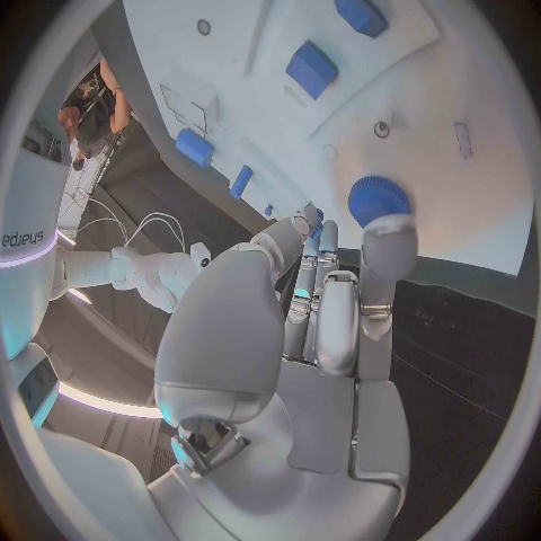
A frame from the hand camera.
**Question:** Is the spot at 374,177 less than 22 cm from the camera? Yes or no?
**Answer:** Yes.

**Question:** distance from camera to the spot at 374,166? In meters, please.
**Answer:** I'd estimate 0.096 m.

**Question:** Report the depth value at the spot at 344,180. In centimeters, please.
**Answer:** Maybe 13.3 cm.

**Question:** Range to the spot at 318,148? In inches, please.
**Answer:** Around 4.6 in.

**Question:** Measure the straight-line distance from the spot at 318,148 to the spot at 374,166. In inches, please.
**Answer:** Straight line: 2.0 in.

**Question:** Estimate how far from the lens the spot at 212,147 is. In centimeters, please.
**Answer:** The camera is 20.6 cm from the spot at 212,147.

